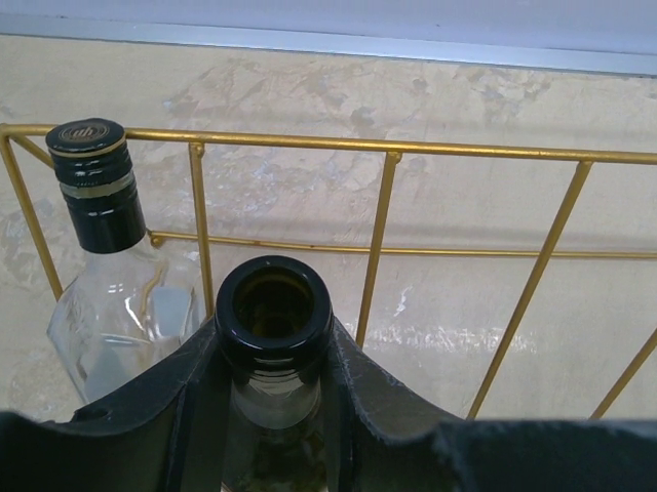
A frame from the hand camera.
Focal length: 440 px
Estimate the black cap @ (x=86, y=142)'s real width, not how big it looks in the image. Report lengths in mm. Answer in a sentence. From the image, the width of the black cap @ (x=86, y=142) is estimated at 27 millimeters.
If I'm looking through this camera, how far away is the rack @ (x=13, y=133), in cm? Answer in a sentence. The camera is separated from the rack @ (x=13, y=133) by 19 centimeters.
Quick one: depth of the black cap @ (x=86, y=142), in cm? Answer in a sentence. The distance from the camera to the black cap @ (x=86, y=142) is 16 centimeters.
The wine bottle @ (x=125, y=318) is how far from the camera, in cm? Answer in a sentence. Relative to the camera, the wine bottle @ (x=125, y=318) sits at a depth of 20 centimeters.
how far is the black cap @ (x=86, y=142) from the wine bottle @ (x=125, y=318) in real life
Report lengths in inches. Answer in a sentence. Measured in 3D, the distance from the wine bottle @ (x=125, y=318) to the black cap @ (x=86, y=142) is 3 inches.
